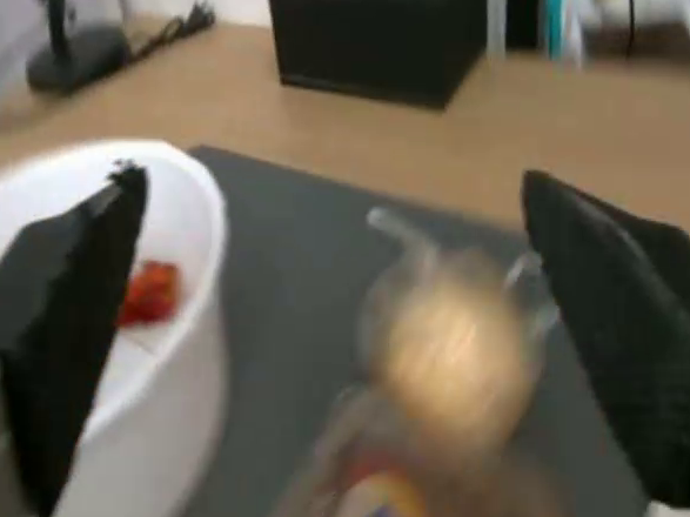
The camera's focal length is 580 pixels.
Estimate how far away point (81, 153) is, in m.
0.403
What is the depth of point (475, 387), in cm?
27.9
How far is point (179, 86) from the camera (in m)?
0.717
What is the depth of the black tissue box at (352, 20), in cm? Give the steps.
Physical size ≈ 22.6 cm
Edge pixels: (272, 19), (486, 23)
Size in the image = √((486 - 272)² + (23 - 19)²) = 214 px
Depth = focal length × physical size / size in the image = 580 × 22.6 / 214 = 61.3 cm
